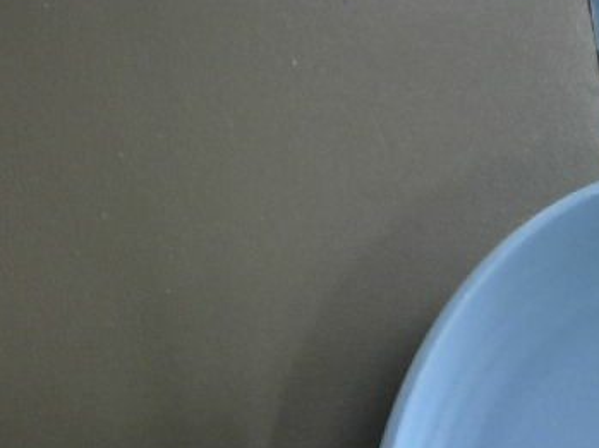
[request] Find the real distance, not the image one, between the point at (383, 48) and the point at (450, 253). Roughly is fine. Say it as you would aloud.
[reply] fifty-nine millimetres
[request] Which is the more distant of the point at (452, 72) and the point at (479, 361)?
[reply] the point at (452, 72)
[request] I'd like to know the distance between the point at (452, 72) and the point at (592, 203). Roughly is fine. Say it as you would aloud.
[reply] fifty-four millimetres
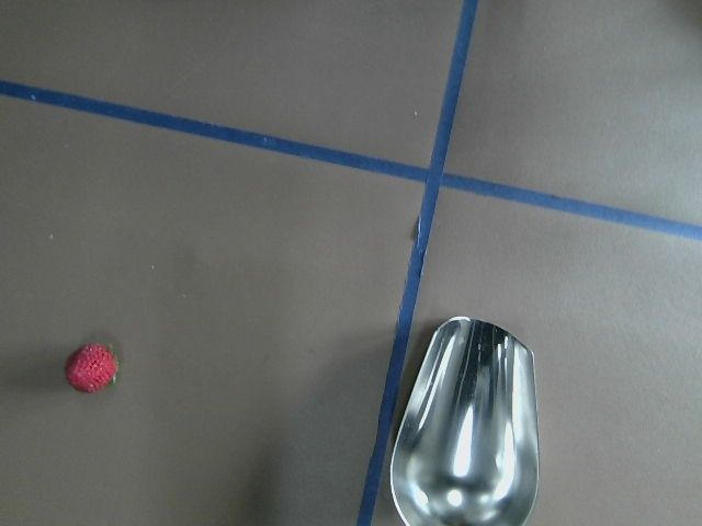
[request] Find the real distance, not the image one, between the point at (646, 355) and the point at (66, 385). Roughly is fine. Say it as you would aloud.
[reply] four hundred eighteen millimetres
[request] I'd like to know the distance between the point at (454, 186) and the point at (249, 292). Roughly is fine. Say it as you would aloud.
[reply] one hundred sixty-five millimetres
